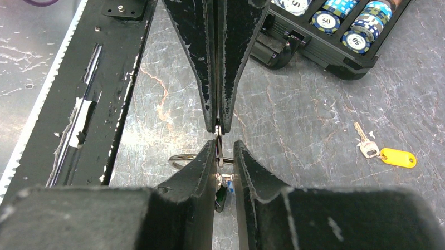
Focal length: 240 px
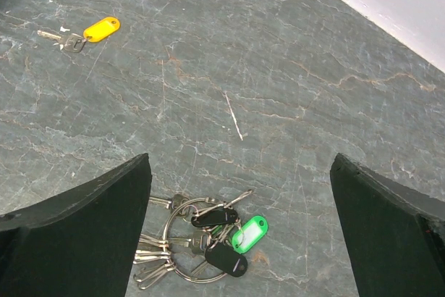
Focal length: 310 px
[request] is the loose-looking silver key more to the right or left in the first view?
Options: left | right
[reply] right
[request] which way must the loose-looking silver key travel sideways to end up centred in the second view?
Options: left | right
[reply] right
